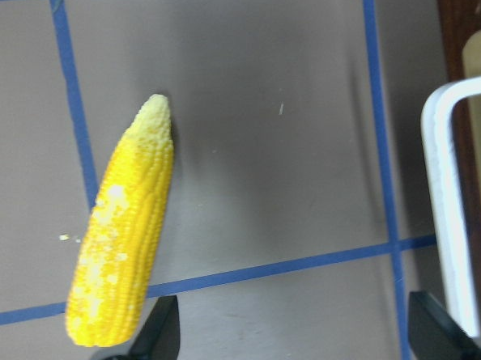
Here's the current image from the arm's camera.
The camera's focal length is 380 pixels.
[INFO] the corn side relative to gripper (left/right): left
